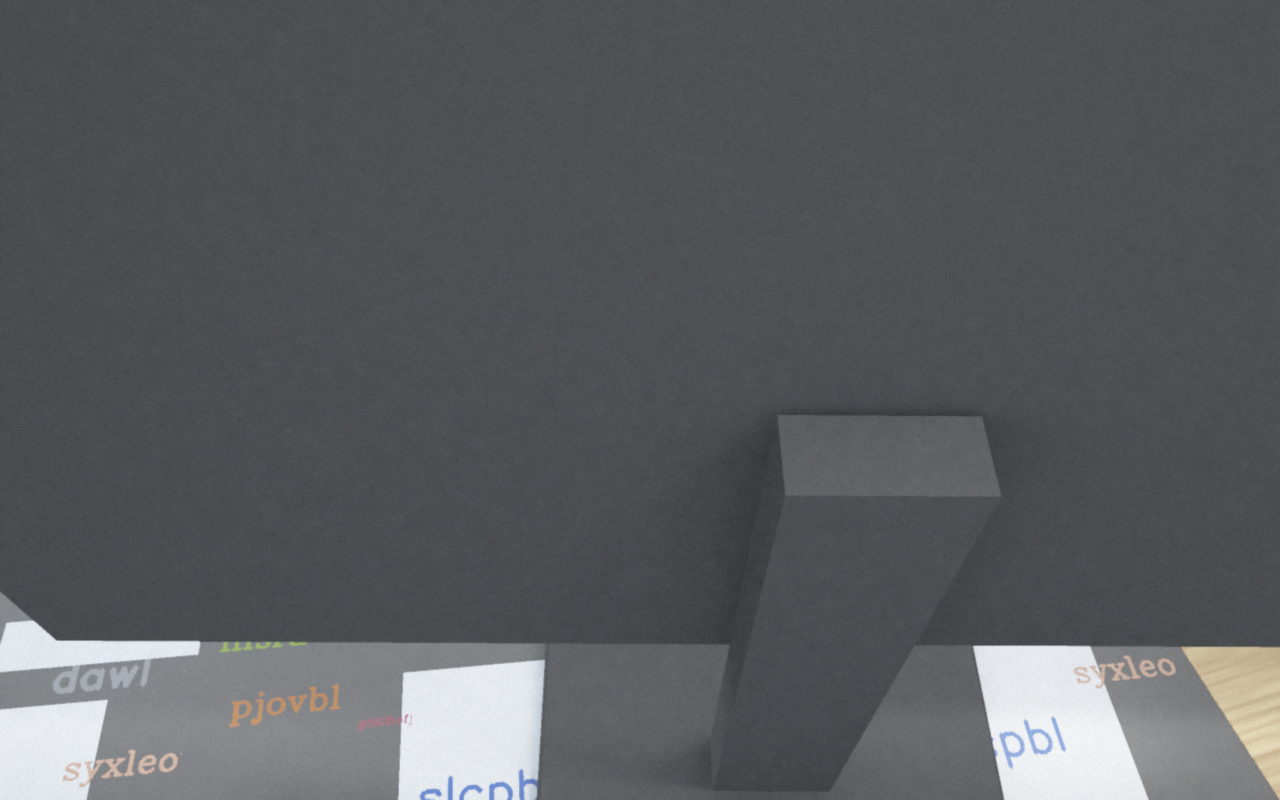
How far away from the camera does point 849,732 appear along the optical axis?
40.6 centimetres

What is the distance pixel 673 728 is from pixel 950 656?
0.15 m

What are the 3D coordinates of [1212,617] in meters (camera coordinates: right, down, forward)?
(0.215, 0.082, 0.380)

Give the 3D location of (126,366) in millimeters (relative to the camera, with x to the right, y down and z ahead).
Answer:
(-131, -9, 257)

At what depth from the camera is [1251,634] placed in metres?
0.39

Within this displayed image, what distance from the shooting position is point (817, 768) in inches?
17.53

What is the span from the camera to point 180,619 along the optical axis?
0.38 m

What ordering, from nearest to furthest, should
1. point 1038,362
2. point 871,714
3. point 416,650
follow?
1. point 1038,362
2. point 871,714
3. point 416,650

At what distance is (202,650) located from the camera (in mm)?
523

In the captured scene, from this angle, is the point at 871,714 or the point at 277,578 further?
the point at 871,714

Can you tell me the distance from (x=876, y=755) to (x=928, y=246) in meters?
0.34

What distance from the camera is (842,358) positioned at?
0.25 metres

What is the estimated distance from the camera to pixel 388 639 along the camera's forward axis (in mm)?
397

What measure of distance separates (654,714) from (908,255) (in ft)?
1.09

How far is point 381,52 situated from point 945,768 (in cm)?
42.8

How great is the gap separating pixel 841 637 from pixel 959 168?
17.6cm

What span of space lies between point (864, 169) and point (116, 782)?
0.47m

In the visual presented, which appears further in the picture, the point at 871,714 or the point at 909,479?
the point at 871,714

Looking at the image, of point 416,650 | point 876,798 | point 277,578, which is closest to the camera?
point 277,578

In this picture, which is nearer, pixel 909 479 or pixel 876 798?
pixel 909 479

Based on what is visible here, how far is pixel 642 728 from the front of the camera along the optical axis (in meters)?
0.49

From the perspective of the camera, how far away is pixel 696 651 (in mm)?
515

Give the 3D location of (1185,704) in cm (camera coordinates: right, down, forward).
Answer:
(27.6, 15.4, 51.1)
